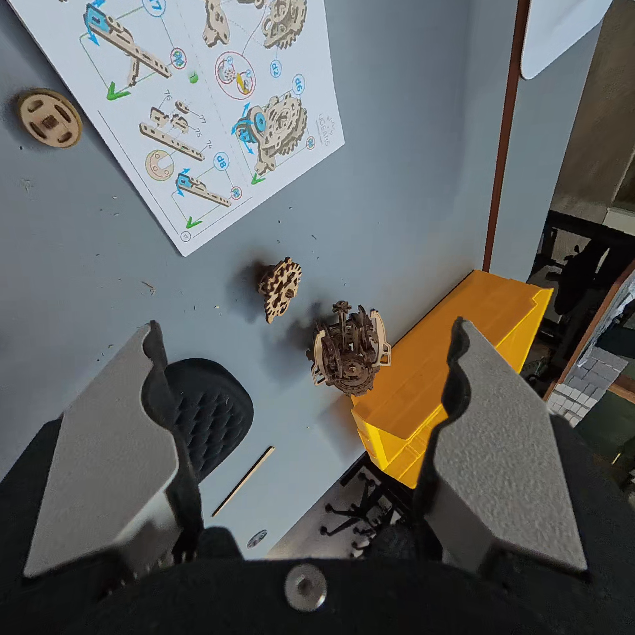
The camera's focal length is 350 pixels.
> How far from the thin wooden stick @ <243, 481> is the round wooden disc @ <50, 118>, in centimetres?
36.1
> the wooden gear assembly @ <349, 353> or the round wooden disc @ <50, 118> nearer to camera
round wooden disc
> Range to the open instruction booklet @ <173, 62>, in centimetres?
17.2
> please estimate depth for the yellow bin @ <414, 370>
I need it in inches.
17.1
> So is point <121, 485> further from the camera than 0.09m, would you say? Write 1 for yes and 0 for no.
0
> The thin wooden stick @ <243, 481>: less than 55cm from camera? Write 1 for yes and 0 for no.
1
